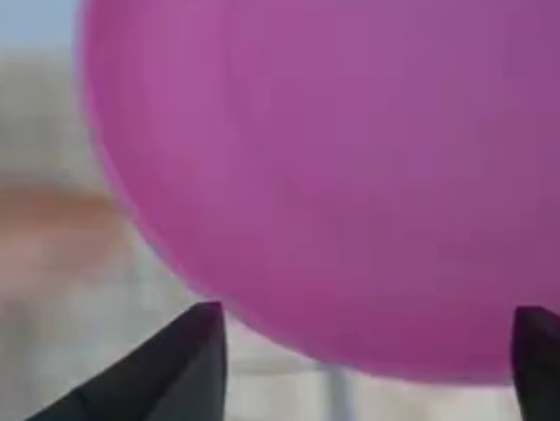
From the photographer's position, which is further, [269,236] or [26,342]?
[26,342]

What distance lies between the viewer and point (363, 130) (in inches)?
7.91

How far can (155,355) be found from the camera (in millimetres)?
84

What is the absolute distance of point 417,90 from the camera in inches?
7.84

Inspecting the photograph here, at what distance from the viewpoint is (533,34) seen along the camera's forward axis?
193 millimetres

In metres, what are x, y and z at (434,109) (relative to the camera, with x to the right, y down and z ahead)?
(0.046, -0.030, 0.197)

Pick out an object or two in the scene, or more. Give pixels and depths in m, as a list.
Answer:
- plate (513,92): 0.192 m

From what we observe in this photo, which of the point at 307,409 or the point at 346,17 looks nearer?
the point at 346,17

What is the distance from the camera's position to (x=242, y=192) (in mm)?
198

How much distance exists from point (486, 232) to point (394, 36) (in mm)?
66

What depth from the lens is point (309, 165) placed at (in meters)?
0.20

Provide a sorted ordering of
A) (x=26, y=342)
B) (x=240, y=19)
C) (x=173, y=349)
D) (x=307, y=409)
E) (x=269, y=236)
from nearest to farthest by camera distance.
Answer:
(x=173, y=349)
(x=269, y=236)
(x=240, y=19)
(x=26, y=342)
(x=307, y=409)

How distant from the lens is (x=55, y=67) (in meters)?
0.38

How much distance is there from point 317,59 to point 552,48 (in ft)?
0.23

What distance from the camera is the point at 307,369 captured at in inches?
17.18

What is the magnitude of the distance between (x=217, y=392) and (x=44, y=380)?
0.29 metres

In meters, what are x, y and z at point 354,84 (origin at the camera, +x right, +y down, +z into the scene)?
(0.023, -0.038, 0.204)

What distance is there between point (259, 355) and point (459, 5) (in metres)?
0.28
